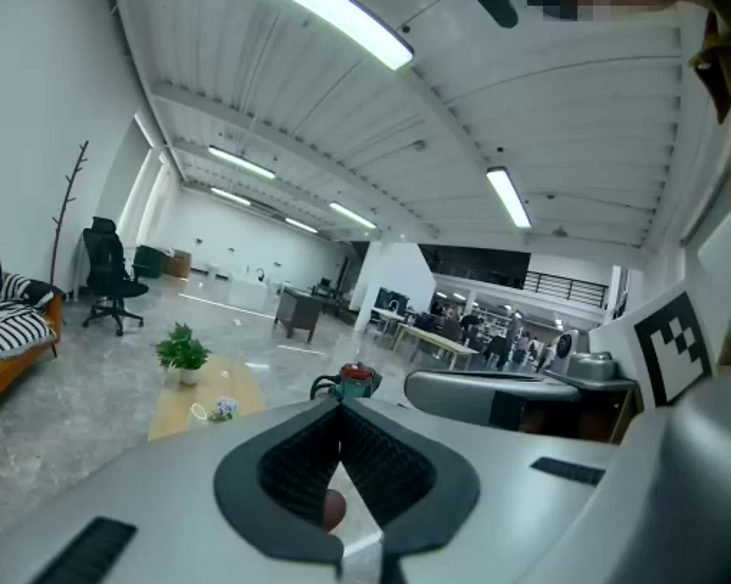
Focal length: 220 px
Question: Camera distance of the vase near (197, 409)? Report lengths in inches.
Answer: Approx. 21.0 in

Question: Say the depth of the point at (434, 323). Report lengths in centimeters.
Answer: Approx. 449.9 cm

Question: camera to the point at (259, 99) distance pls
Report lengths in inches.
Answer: Approx. 73.1 in

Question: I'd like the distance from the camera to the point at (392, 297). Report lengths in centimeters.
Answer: Approx. 532.5 cm

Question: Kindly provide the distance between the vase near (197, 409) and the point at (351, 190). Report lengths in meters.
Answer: Approx. 4.226 m

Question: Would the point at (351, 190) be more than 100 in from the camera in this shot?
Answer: Yep

